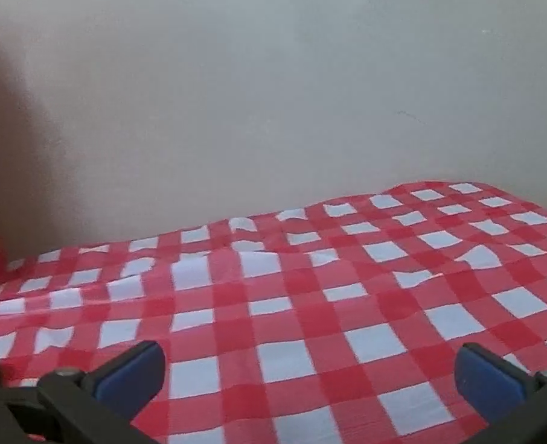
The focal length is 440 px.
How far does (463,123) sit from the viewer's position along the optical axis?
1.771 ft

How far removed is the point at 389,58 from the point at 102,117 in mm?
338

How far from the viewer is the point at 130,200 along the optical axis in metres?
0.50

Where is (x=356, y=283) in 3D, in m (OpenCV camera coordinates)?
(0.063, 0.047, 0.335)

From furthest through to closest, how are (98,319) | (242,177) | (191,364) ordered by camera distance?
(242,177), (98,319), (191,364)

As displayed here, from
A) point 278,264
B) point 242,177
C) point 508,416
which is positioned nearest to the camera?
point 508,416

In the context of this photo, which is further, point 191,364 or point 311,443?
point 191,364

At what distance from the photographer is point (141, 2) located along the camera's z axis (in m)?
0.44

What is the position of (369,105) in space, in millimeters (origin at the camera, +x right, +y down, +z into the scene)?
(112, -140, 514)

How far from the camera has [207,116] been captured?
488 millimetres

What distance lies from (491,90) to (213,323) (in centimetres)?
47.1

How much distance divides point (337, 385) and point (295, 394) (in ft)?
0.08

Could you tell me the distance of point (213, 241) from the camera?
1.480ft

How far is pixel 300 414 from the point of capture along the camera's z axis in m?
0.21

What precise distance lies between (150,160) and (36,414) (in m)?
0.44

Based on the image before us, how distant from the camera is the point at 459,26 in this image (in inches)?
19.70

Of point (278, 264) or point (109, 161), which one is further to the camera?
point (109, 161)

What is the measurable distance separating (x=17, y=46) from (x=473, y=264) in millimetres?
514

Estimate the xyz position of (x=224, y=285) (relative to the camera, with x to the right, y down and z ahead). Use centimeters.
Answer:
(-3.9, 5.0, 34.9)

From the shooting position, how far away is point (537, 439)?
0.06 metres

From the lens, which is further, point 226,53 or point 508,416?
point 226,53

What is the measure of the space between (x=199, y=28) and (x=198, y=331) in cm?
32.9

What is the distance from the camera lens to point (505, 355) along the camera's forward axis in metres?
0.23
